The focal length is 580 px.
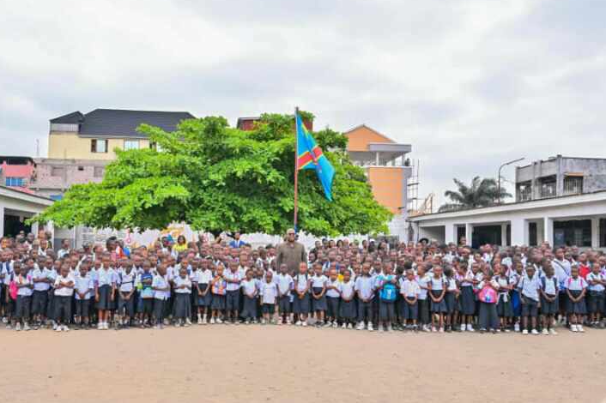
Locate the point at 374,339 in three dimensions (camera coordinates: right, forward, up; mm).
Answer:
(1237, 10127, -2406)

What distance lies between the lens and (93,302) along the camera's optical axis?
1090 cm

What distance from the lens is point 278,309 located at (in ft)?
40.2

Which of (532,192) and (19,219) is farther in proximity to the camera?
(532,192)

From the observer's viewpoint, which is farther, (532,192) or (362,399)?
(532,192)

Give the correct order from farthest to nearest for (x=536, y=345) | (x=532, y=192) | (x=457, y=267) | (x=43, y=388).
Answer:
(x=532, y=192) → (x=457, y=267) → (x=536, y=345) → (x=43, y=388)

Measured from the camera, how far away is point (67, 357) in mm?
7954

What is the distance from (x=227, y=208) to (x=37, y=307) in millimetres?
7329

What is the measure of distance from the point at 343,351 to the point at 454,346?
6.67ft

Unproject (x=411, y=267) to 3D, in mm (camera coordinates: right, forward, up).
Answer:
(2198, 11967, -1339)

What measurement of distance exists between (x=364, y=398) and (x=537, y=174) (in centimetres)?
3542

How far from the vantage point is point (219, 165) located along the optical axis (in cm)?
1733

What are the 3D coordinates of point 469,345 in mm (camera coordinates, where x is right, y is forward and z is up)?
(2749, 9791, -2405)

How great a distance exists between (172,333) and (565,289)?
7868mm

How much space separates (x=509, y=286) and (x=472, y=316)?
1.05 metres

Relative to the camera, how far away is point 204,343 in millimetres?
9280

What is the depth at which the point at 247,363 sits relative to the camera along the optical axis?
7.78 metres

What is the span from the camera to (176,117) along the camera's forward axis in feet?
206

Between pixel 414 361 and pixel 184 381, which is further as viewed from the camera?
pixel 414 361

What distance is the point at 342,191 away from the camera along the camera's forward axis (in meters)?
19.5

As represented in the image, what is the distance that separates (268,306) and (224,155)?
22.9ft

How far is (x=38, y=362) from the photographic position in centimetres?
756

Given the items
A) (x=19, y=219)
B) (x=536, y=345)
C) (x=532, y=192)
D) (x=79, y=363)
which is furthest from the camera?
(x=532, y=192)
